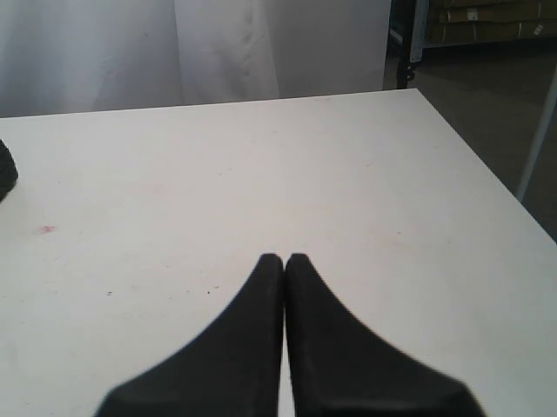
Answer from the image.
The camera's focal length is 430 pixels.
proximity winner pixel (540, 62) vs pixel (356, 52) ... pixel (356, 52)
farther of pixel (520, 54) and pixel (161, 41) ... pixel (520, 54)
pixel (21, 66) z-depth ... 77.6 cm
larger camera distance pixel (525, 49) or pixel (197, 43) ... pixel (525, 49)
